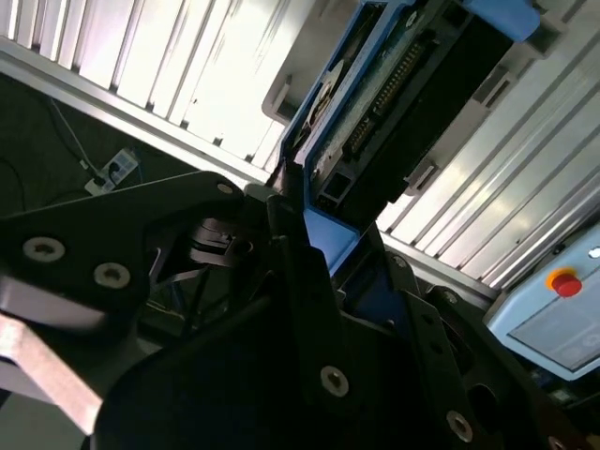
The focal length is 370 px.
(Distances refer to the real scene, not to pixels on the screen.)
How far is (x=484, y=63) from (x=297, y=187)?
0.068 meters

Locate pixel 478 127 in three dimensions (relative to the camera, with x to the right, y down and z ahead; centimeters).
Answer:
(19.7, -10.4, 40.4)

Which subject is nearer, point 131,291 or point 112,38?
point 131,291

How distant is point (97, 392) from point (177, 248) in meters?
0.048

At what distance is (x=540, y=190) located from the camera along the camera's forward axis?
1.467 ft

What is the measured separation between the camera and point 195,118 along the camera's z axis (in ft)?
1.336

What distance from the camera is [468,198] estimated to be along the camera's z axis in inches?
17.83

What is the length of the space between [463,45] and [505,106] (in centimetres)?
35.3

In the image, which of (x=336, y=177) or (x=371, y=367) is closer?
(x=371, y=367)

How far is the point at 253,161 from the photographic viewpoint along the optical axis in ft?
1.421

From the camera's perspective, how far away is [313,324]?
0.076 meters

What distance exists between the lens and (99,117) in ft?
1.328

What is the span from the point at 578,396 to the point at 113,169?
234.4 cm

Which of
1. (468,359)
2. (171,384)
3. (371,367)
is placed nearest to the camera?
(171,384)

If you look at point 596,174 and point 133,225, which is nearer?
point 133,225

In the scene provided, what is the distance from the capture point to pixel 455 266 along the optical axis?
50.8 centimetres

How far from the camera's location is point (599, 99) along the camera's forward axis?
391 millimetres

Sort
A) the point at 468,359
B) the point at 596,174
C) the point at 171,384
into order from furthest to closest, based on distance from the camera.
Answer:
1. the point at 596,174
2. the point at 468,359
3. the point at 171,384

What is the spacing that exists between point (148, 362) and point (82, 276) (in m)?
0.020

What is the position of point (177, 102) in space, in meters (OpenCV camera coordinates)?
(-0.130, -0.129, 0.397)

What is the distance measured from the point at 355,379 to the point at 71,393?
50mm

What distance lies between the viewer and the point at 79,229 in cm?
7.5

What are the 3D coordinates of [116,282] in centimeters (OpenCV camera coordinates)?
(-3.4, 1.1, 6.9)
